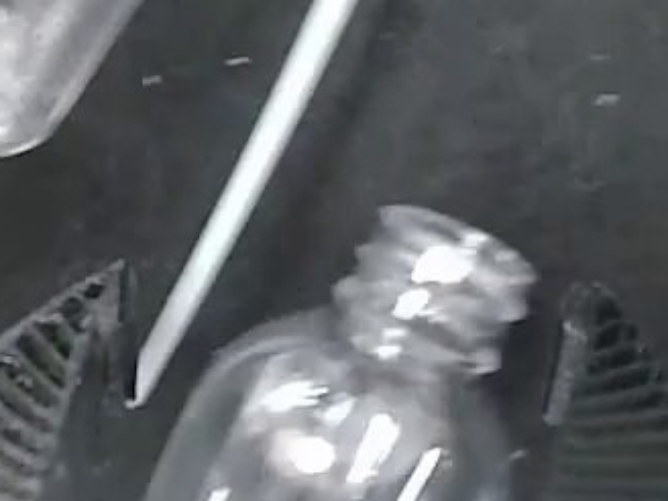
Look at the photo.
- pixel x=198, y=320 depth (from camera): 0.142 metres
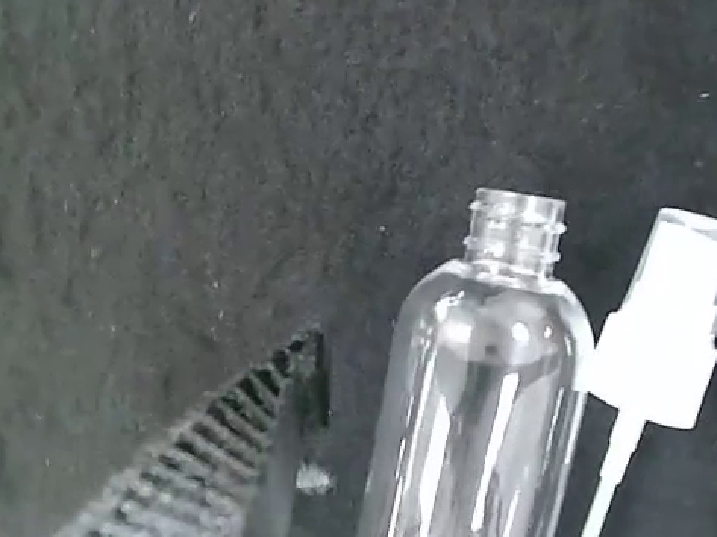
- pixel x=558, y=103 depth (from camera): 0.157 metres
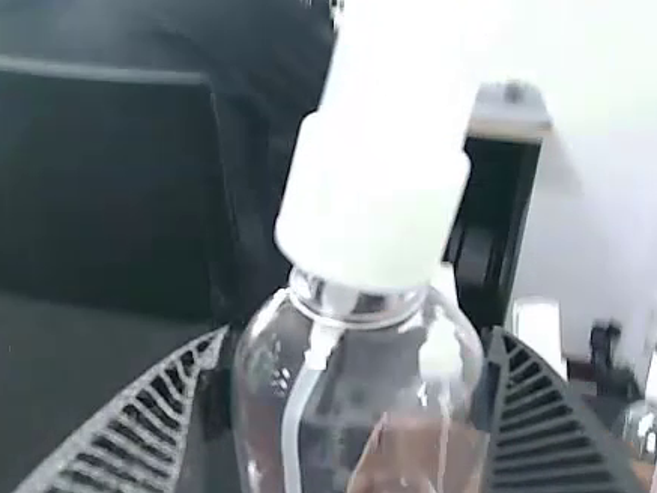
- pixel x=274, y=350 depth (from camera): 0.112 metres
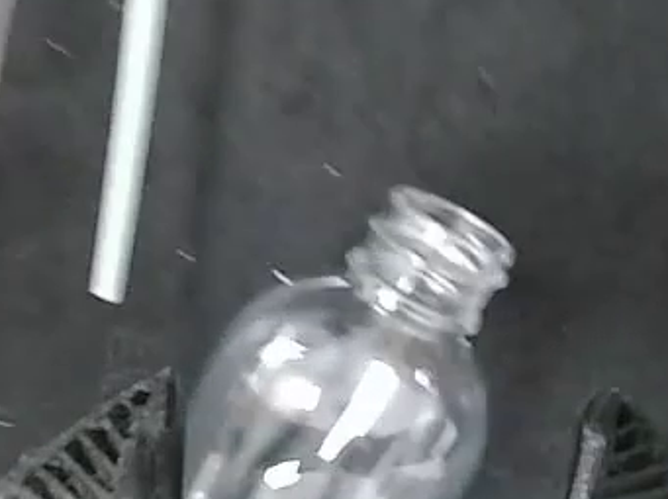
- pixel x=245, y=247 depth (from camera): 0.152 metres
